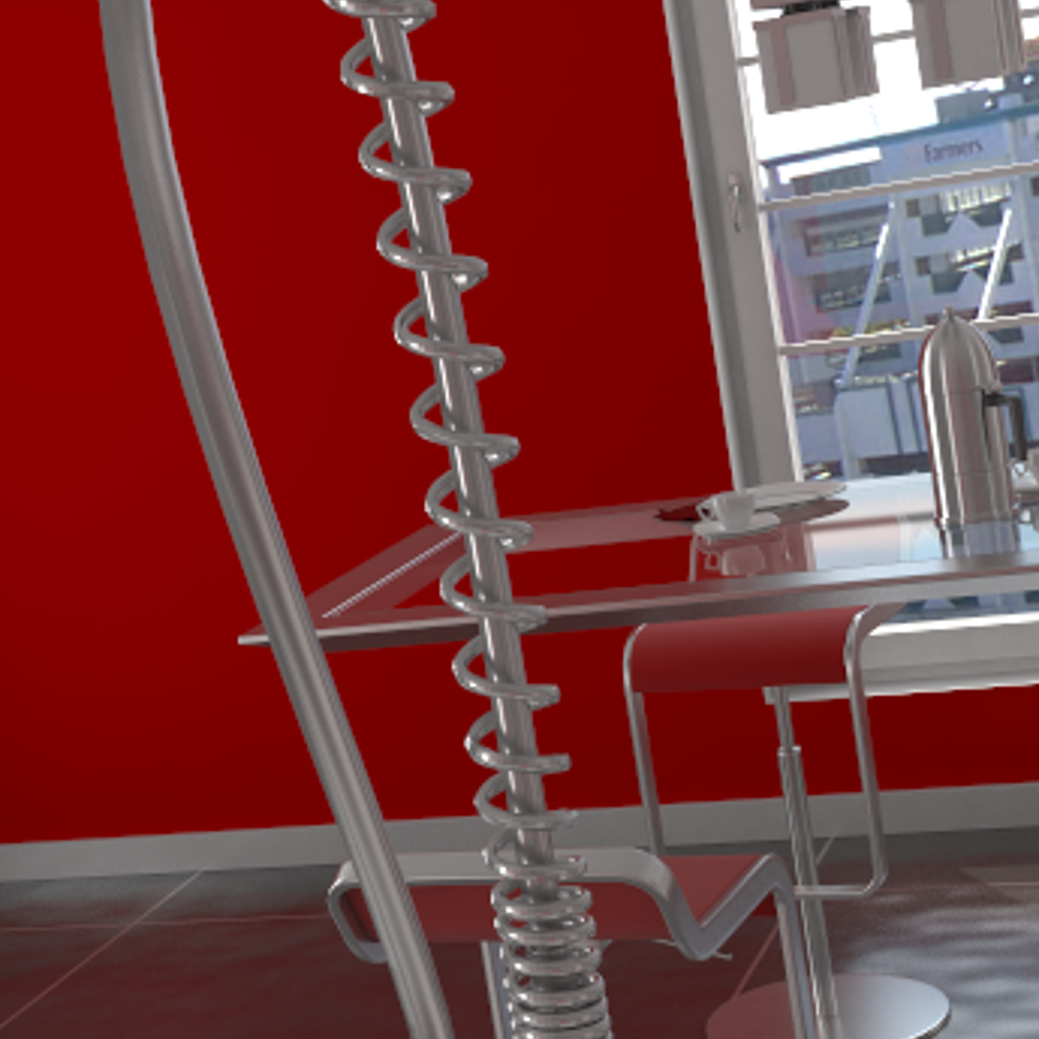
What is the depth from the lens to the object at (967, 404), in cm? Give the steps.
Edges: (946, 308), (975, 525)
Real size across the view ≈ 29.2 cm
Size in the image = √((975 − 946)² + (525 − 308)²) = 219 px
Focal length ≈ 2670 px
Distance from the camera = focal length × real size ÷ size in the image = 2670 × 29.2 ÷ 219 = 356.0 cm
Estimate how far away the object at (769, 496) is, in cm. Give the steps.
Edges: (708, 502), (845, 492)
Real size across the view ≈ 20.4 cm
Size in the image = √((845 − 708)² + (502 − 492)²) = 137 px
Distance from the camera = focal length × real size ÷ size in the image = 2670 × 20.4 ÷ 137 = 397.6 cm
